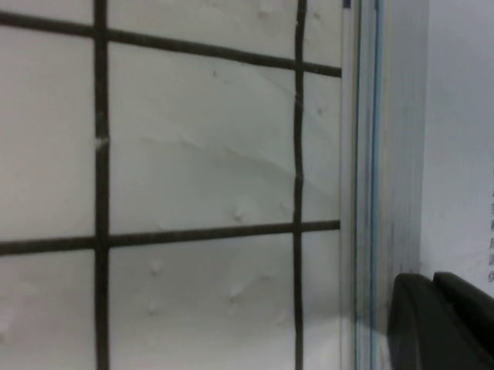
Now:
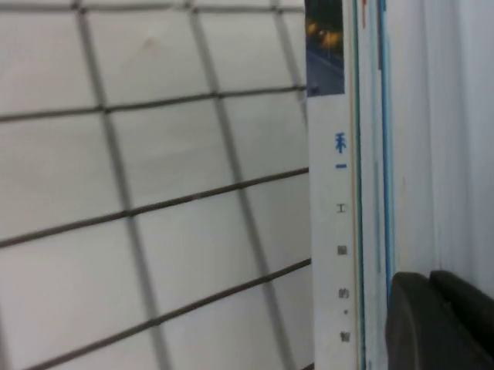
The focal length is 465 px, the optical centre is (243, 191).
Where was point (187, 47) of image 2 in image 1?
out of view
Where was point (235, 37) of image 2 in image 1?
out of view
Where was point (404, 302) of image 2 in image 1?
on the gripper
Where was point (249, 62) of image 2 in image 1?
out of view
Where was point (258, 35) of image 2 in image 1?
out of view
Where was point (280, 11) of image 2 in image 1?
out of view
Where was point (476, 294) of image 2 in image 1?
on the gripper
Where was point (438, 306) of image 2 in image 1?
on the gripper
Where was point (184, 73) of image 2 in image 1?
out of view
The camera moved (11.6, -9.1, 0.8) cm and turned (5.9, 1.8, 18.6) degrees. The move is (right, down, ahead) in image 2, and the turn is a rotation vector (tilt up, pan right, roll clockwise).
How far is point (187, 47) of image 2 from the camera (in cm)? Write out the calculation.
Match in image 1: out of view, so can't triangulate
Depth by eye ≈ 25.9 cm
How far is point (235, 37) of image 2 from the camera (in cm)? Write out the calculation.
Match in image 1: out of view, so can't triangulate
Depth by eye ≈ 27.7 cm
